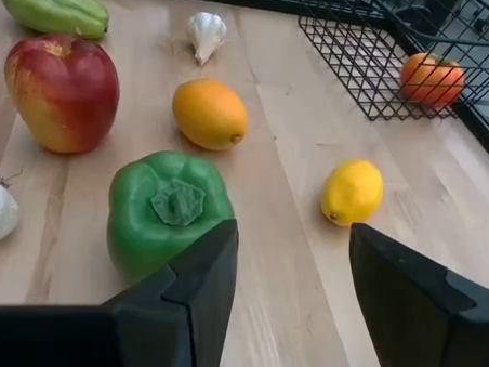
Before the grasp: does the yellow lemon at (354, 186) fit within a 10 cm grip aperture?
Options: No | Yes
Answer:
Yes
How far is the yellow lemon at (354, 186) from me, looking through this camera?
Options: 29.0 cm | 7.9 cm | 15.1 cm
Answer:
29.0 cm
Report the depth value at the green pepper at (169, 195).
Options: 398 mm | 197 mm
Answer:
197 mm
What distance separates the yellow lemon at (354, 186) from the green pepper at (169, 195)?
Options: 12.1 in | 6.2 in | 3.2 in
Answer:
6.2 in
